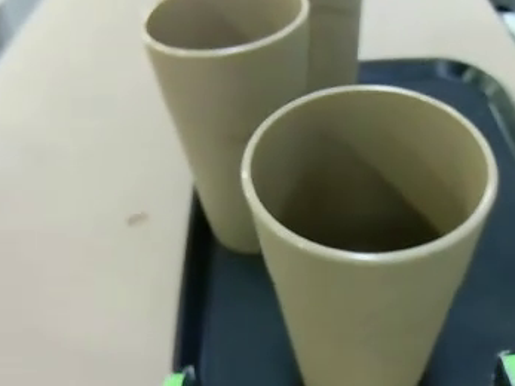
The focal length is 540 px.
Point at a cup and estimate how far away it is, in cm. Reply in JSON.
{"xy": [371, 183], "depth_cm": 24.0}
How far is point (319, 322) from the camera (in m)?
0.190
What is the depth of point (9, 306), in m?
0.333
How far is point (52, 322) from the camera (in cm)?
32.5
